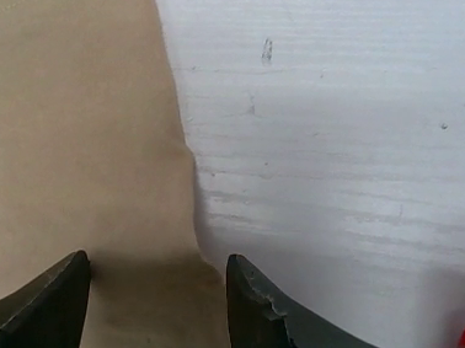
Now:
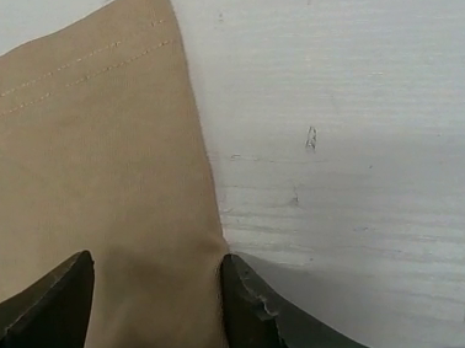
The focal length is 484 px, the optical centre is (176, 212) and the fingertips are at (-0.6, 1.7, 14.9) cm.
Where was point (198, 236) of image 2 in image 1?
[163, 143]
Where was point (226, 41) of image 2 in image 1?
out of view
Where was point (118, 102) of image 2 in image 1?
[82, 13]
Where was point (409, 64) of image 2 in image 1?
out of view
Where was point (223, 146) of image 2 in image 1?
[184, 57]
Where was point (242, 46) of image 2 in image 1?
out of view
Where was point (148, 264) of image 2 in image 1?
[114, 172]
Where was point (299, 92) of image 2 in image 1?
[257, 5]
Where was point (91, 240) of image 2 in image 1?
[57, 150]
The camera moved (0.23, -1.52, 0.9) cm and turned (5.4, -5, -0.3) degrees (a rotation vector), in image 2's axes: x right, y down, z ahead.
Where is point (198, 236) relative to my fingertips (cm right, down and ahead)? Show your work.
Match in image 1: (163, 143)
Lens distortion: small
Corrected for the turn = (163, 143) rotated by (-5.4, 5, 0.3) degrees = (205, 189)
Parallax in y = 189 - 236 = -47 px
Pixels from centre = 189 - 212 = -23 px
Depth = (focal length * move down - pixels from centre * move ahead) / parallax = (484 * (-1.52) - (-23) * 0.9) / (-47) = (-735.68 - (-20.7)) / (-47) = -714.98 / (-47) = 15.2 cm
Right of the camera = (x - centre x) * depth / focal length = (198 - 176) * 15.2 / 484 = 0.7 cm
Down from the camera = (y - centre y) * depth / focal length = (236 - 212) * 15.2 / 484 = 0.8 cm
From the fingertips = (right, down, depth) - fingertips = (0.7, 0.8, 15.2) - (-0.6, 1.7, 14.9) = (1.3, -0.9, 0.3) cm
Would the fingertips close on that exact spot? maybe
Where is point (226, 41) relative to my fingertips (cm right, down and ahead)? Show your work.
Match in image 1: out of view, so can't triangulate
Estimated depth ~ 15.7 cm
Right of the camera = (x - centre x) * depth / focal length = (226 - 176) * 15.7 / 484 = 1.6 cm
Down from the camera = (y - centre y) * depth / focal length = (41 - 212) * 15.7 / 484 = -5.5 cm
From the fingertips = (right, down, depth) - fingertips = (1.6, -5.5, 15.7) - (-0.6, 1.7, 14.9) = (2.2, -7.2, 0.8) cm
Would the fingertips close on that exact spot? no
